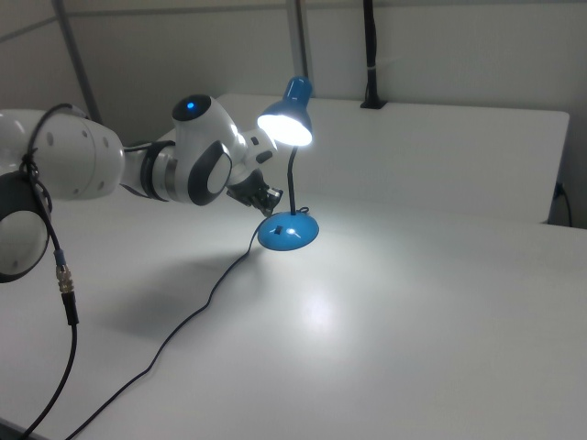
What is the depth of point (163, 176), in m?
0.909
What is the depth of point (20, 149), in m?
0.609
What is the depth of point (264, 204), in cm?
115.2
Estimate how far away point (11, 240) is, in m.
0.546
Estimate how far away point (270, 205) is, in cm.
113.6
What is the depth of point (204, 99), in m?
0.916
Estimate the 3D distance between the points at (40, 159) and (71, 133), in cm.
5.6
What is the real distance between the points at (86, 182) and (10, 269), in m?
0.163
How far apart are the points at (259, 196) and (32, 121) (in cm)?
54.0
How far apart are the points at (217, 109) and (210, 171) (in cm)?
10.7
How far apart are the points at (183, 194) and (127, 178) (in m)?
0.101
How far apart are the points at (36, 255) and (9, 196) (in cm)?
6.6
